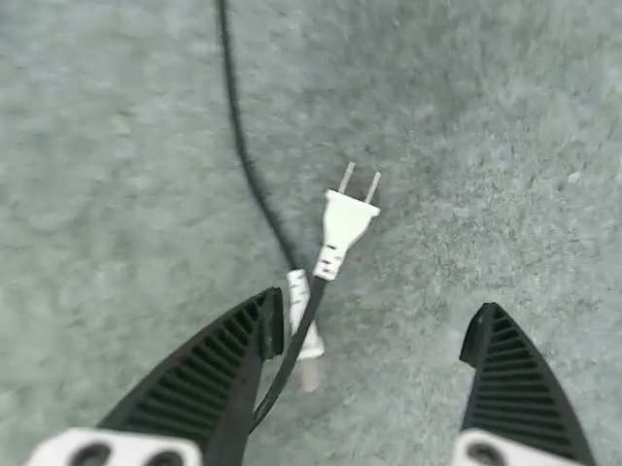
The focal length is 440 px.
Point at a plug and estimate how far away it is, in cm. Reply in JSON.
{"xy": [348, 216], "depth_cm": 20.4}
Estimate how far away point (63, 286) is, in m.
0.200
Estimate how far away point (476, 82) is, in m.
0.208
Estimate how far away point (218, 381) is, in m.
0.096
